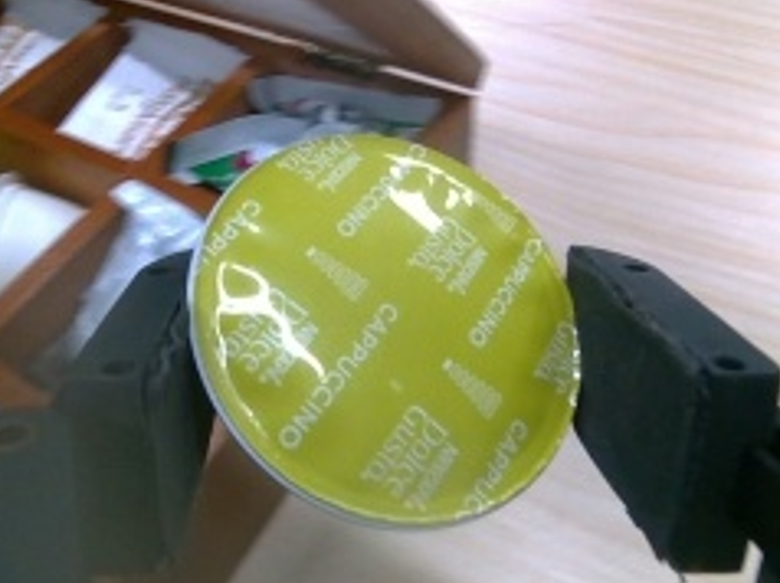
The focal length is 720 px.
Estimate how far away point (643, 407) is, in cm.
7.8
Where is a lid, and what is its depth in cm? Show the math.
Location: (385, 335)
Endpoints: (236, 182), (533, 479)
Apparent span = √((533 - 236)² + (479 - 182)²) = 420 px
Actual span ≈ 4.9 cm
Depth = focal length · actual span / apparent span = 720 · 4.9 / 420 = 8.4 cm
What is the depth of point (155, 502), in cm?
7.2
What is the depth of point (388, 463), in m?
0.078
